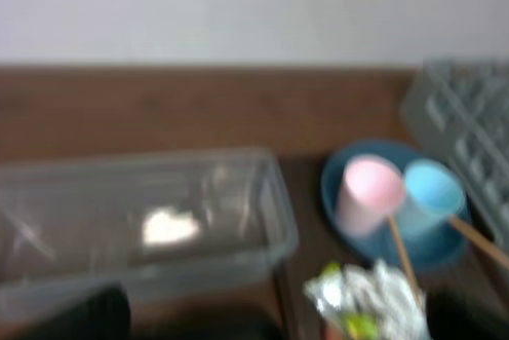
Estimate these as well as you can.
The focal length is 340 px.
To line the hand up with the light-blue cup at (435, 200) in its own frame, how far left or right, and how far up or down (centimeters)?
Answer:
20.6 centimeters to the right / 13.6 centimeters down
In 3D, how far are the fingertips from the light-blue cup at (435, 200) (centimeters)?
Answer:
39.6 centimeters
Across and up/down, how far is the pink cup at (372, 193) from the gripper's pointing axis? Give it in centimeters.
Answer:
12.1 centimeters to the right / 12.6 centimeters down
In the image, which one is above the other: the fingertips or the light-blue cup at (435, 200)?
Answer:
the light-blue cup at (435, 200)
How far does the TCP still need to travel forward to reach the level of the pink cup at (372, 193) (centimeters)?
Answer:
30.9 centimeters
